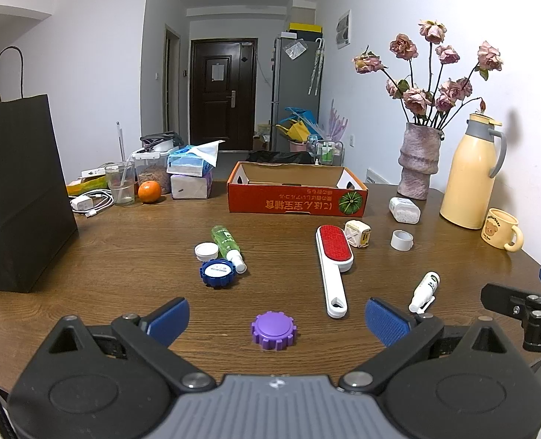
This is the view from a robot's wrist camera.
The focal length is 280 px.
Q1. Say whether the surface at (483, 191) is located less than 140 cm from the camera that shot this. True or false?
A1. True.

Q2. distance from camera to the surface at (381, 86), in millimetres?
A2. 1502

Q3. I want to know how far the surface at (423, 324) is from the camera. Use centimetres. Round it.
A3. 8

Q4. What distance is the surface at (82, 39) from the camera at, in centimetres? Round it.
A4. 200

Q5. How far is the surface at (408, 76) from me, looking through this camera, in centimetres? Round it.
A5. 118

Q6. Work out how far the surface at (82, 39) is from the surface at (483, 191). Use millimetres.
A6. 3532

